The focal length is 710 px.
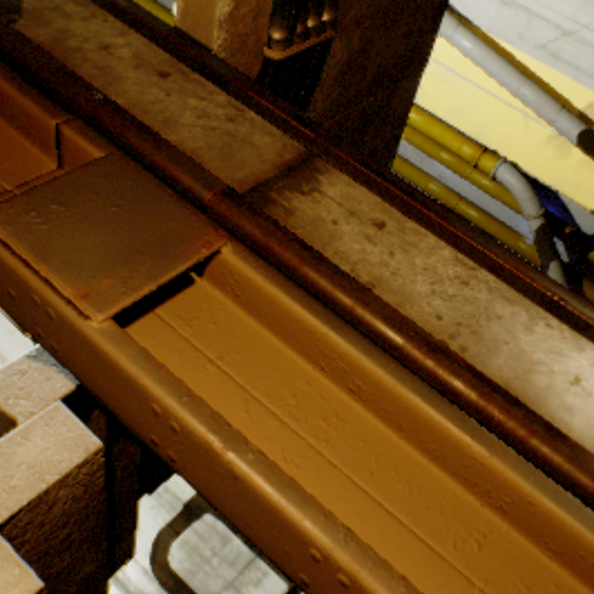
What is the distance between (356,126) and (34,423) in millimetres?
2582

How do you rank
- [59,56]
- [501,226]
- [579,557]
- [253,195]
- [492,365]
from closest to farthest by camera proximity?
[579,557]
[492,365]
[253,195]
[59,56]
[501,226]

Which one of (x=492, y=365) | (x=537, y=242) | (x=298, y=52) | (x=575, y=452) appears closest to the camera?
(x=575, y=452)

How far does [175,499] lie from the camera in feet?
25.1

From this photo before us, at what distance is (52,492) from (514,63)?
7.39 m

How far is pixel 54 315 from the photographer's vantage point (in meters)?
1.80

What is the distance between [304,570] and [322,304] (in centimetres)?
66

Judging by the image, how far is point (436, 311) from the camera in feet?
6.76

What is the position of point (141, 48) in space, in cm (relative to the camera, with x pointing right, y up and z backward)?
(-57, 94, -270)

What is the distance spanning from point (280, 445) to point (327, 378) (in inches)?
9.5

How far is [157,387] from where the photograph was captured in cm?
165

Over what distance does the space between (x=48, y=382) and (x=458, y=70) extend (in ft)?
24.1

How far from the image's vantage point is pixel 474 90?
338 inches

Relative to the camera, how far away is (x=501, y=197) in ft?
30.0

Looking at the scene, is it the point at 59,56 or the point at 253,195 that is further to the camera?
the point at 59,56

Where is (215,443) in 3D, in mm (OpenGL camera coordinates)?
(-170, -314, -1584)

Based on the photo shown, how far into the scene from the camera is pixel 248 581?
7219 mm

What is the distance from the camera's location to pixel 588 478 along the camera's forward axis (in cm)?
170

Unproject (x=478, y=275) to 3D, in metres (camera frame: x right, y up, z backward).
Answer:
(0.58, 0.07, -2.19)

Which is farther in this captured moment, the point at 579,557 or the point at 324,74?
the point at 324,74

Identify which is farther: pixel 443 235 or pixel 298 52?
pixel 298 52

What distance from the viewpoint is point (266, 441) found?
180 cm

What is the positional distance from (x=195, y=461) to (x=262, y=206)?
87 cm
